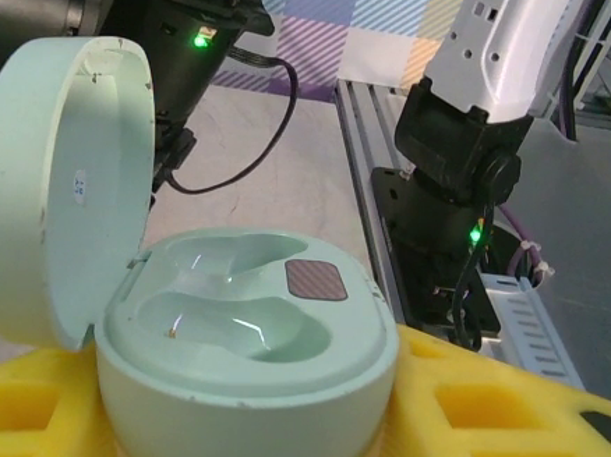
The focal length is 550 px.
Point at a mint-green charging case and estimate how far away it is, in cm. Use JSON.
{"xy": [249, 344], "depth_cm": 6.7}
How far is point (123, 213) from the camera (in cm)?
9.1
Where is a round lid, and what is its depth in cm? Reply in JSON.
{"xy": [42, 121], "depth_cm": 5.4}
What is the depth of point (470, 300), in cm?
41.9
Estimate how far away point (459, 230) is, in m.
0.43
